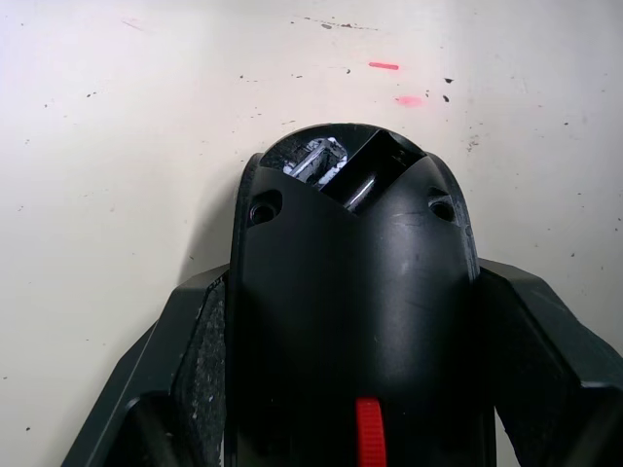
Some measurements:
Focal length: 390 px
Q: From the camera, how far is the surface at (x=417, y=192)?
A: Measured from the camera, the surface at (x=417, y=192) is 3.5 inches away.
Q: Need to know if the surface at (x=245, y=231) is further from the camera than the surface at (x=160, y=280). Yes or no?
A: no
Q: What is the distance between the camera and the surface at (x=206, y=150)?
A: The depth of the surface at (x=206, y=150) is 5.2 inches.
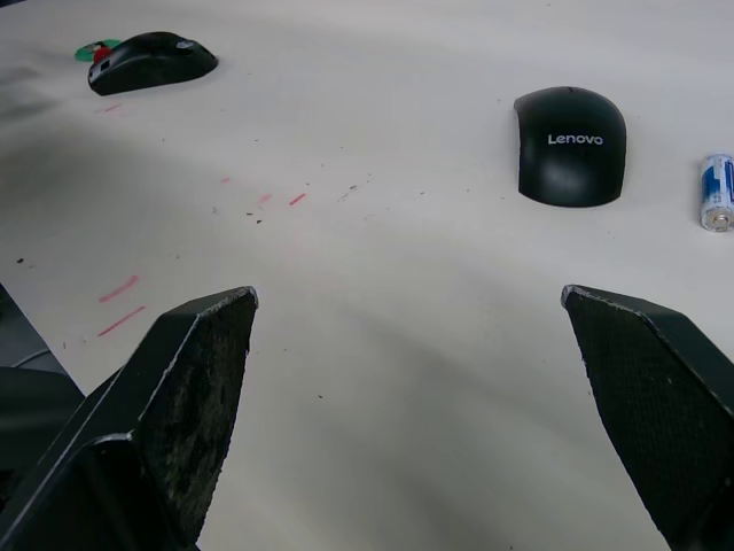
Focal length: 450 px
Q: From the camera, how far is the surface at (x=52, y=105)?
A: Measured from the camera, the surface at (x=52, y=105) is 15.5 inches away.
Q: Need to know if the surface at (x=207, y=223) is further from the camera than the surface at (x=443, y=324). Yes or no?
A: yes
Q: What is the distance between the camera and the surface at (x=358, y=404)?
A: The depth of the surface at (x=358, y=404) is 6.3 inches.
